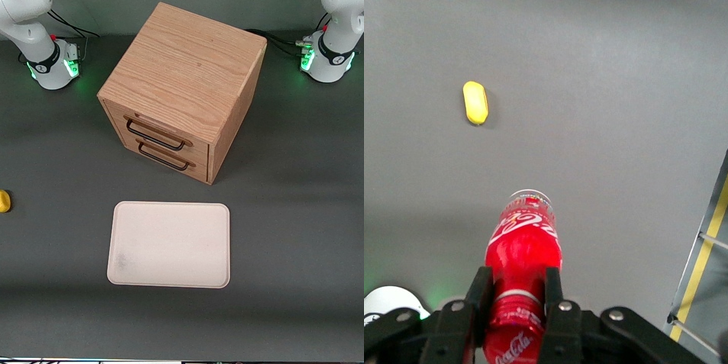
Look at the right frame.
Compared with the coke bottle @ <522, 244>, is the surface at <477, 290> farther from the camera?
No
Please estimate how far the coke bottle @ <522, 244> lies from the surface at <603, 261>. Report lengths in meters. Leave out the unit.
0.588
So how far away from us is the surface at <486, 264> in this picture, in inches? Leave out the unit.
6.6
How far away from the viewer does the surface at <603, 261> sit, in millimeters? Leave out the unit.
712
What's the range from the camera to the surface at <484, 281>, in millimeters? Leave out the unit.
134
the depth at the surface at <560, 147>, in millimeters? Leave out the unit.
646
